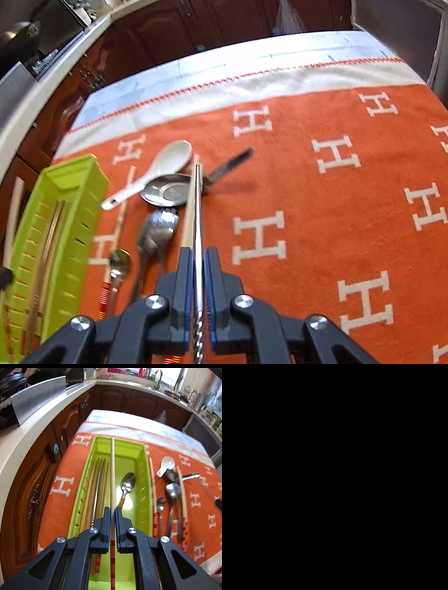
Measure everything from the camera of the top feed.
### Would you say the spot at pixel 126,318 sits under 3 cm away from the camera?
no

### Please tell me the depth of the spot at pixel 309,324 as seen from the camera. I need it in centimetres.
6.7 cm

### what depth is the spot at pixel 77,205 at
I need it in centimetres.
22.6 cm

